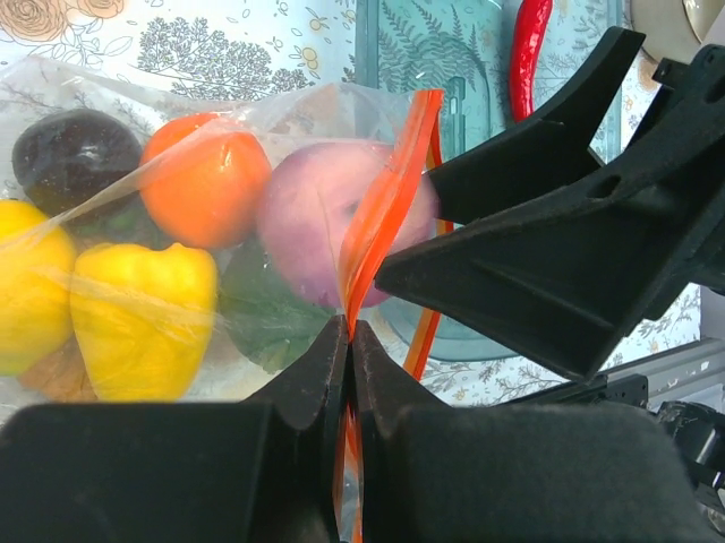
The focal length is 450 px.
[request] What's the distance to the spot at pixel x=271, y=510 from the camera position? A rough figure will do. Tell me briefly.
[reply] 36 millimeters or so.
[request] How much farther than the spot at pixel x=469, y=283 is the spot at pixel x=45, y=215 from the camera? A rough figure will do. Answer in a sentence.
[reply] It's 80 millimeters deeper.
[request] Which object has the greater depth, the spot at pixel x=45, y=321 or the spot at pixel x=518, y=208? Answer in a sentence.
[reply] My answer is the spot at pixel x=45, y=321.
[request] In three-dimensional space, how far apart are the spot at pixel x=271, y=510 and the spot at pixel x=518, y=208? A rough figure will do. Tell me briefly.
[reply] Around 127 millimeters, point to point.
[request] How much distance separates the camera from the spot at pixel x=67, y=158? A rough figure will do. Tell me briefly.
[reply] Roughly 238 millimeters.
